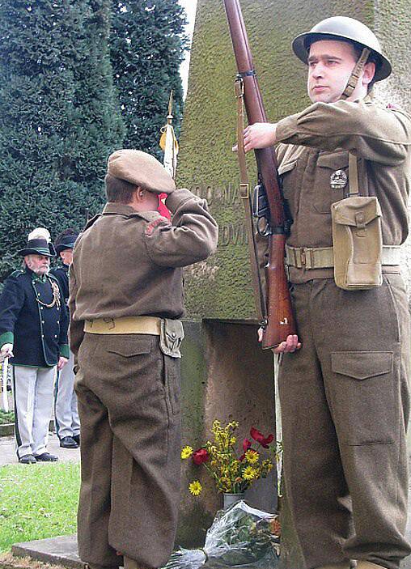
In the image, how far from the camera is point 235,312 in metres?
4.63

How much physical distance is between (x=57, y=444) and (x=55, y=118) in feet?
29.5

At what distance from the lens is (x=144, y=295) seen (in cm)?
404

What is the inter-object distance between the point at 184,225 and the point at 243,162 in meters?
0.47

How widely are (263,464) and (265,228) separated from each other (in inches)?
63.6

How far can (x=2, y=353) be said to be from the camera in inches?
345

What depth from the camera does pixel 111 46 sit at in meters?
20.2

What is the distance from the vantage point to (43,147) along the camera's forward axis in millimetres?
18037

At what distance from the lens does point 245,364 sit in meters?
5.03

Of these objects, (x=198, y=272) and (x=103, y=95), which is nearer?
(x=198, y=272)

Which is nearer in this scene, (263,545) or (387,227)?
(387,227)

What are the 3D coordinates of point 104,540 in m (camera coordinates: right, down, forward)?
(-0.42, 1.06, 4.09)

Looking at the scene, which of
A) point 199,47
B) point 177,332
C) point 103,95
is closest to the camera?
point 177,332

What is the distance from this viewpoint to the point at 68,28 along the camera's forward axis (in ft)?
58.7

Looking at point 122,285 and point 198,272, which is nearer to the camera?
point 122,285

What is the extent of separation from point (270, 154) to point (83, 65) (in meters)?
15.3

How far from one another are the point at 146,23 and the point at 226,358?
16.7m

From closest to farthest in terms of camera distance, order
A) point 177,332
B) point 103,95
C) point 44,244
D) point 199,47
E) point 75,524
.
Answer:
point 177,332 → point 199,47 → point 75,524 → point 44,244 → point 103,95

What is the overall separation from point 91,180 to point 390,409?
15.9 metres

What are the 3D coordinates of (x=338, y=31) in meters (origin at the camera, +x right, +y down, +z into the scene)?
(0.46, -0.88, 3.41)

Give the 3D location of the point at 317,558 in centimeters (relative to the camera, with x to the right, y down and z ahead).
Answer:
(40, 97, 347)

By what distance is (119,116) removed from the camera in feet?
62.5

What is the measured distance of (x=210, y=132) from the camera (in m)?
4.84
